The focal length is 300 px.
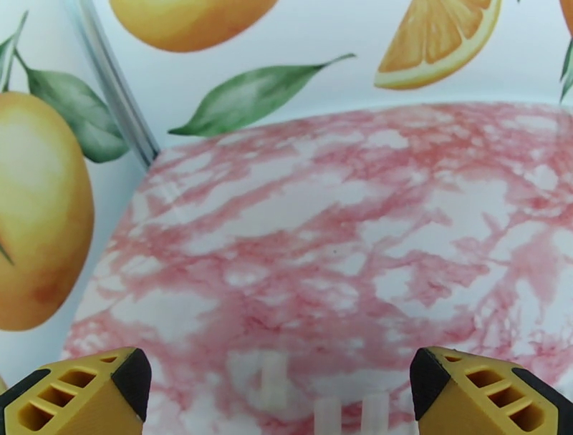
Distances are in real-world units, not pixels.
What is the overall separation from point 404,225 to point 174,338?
0.199 metres

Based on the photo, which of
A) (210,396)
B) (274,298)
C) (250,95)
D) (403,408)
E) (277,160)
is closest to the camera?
(403,408)

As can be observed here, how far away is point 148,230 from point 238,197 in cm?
10.7

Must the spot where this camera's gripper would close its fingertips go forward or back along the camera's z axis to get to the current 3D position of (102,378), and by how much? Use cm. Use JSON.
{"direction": "back", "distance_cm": 2.5}

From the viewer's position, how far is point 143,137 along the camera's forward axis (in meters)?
0.460

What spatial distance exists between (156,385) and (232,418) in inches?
2.59

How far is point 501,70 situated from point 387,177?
0.303 metres

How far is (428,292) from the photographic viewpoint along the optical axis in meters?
0.183

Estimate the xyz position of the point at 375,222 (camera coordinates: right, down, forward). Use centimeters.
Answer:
(7.8, 0.1, 23.9)

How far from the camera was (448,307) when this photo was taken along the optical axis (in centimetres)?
17.1

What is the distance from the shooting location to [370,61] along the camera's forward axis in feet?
1.161

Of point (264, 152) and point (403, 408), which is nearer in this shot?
point (403, 408)

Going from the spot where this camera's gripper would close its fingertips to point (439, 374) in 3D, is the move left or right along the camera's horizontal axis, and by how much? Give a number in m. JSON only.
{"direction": "right", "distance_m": 0.046}

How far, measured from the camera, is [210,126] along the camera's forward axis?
453 millimetres

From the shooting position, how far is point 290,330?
0.194m

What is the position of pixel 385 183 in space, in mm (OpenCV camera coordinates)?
(97, -35, 266)

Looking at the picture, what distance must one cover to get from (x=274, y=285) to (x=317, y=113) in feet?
0.930

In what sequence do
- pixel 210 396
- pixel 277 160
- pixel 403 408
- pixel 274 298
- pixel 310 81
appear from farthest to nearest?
1. pixel 310 81
2. pixel 277 160
3. pixel 274 298
4. pixel 210 396
5. pixel 403 408

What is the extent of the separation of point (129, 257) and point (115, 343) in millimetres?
102

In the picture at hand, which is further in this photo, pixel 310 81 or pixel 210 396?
pixel 310 81

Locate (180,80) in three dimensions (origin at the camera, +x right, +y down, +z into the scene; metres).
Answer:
(-0.148, -0.211, 0.401)

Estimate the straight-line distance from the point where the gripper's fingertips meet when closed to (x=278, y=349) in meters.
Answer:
0.101

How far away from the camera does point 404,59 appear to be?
13.48 inches

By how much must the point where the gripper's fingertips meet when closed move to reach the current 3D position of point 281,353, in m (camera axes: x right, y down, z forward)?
(-0.001, 0.037, 0.092)

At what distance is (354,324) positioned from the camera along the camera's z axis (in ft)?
0.604

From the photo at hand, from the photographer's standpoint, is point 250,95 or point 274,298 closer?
point 274,298

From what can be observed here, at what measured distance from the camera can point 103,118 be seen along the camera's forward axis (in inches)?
15.64
